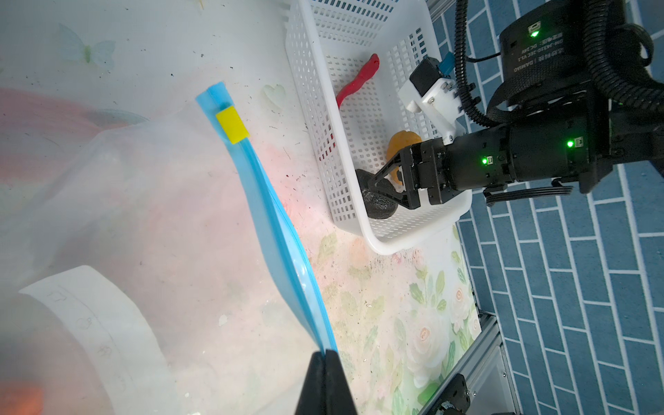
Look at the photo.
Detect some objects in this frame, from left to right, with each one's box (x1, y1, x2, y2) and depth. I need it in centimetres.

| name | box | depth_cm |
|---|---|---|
| clear plastic bag | [0, 85, 335, 415] | 24.2 |
| white plastic basket | [286, 0, 472, 255] | 37.9 |
| red chili pepper | [336, 54, 380, 107] | 39.9 |

